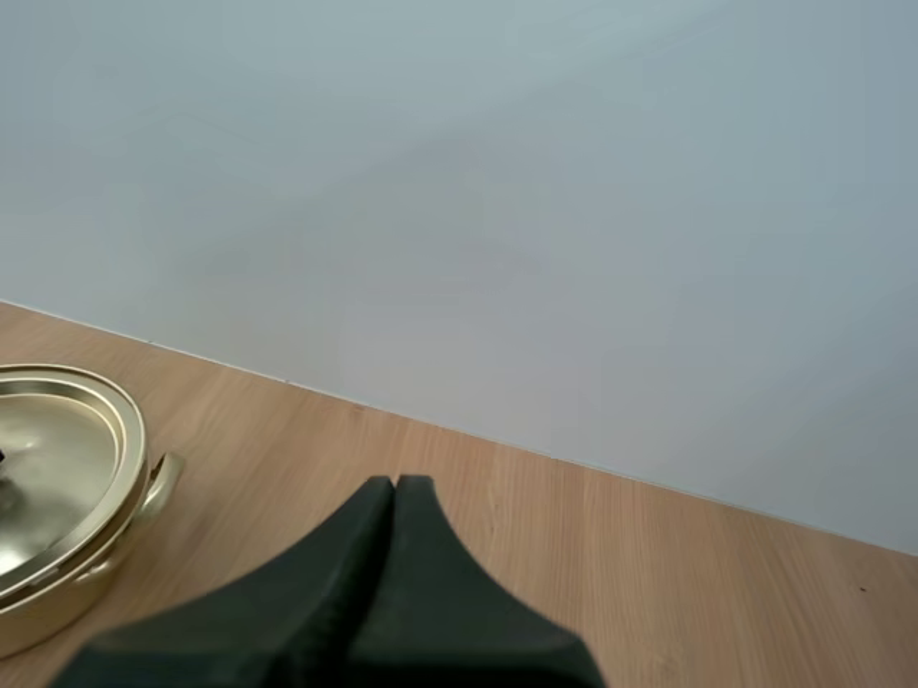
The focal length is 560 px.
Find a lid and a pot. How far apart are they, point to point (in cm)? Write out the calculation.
Lid: pixel (72, 429), depth ~ 33.9 cm
Pot: pixel (81, 488), depth ~ 30.8 cm
Difference across the image ~ 3.9 cm
Depth difference = 33.9 - 30.8 = 3.1 cm
Distance = sqrt(difference across the image**2 + depth difference**2) = sqrt(3.9**2 + 3.1**2) = 5.0 cm
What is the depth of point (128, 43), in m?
0.37
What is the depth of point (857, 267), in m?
0.36
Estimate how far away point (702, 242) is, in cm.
37.3
